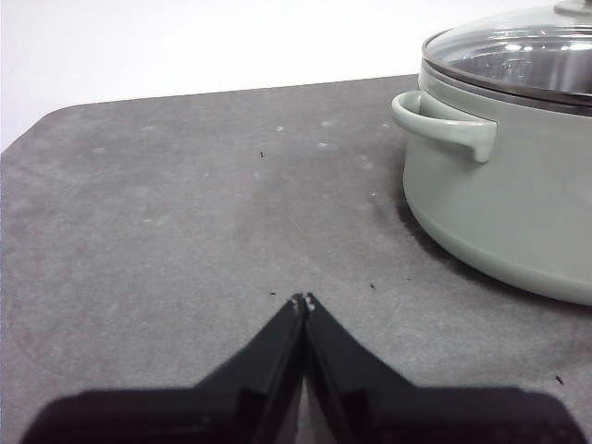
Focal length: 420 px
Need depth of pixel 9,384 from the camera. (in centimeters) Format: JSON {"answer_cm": 25.2}
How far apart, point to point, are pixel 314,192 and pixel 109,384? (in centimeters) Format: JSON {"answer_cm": 25.0}
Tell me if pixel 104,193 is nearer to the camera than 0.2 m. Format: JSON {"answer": false}
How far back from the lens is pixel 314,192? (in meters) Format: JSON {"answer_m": 0.424}
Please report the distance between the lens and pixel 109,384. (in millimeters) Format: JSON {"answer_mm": 249}
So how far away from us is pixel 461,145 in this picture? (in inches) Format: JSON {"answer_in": 10.0}
